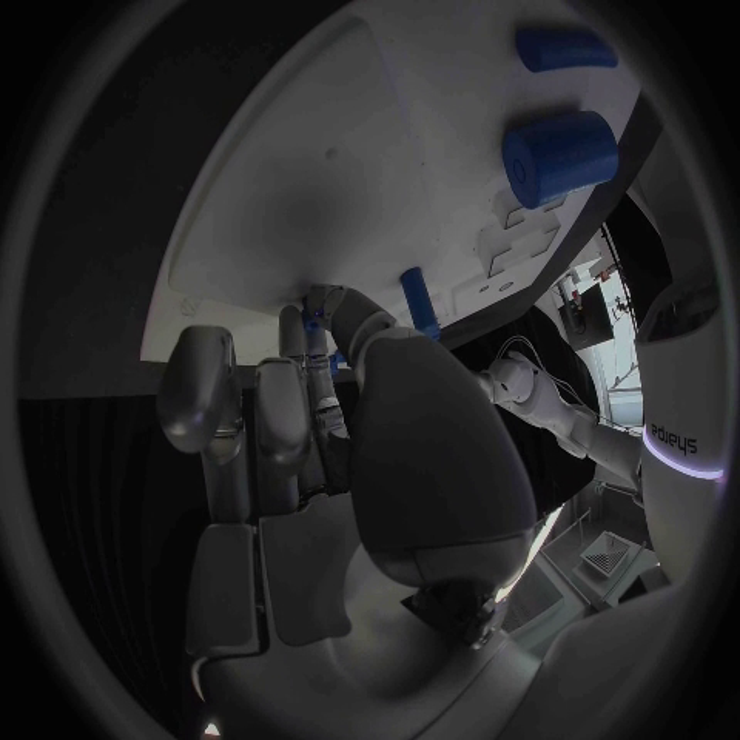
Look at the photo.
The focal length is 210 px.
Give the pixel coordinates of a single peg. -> column 418, row 301
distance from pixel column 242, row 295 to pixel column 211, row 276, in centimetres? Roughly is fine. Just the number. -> 2
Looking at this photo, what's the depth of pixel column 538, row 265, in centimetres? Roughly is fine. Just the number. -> 23
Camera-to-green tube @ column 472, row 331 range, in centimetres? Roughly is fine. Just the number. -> Not in this picture.
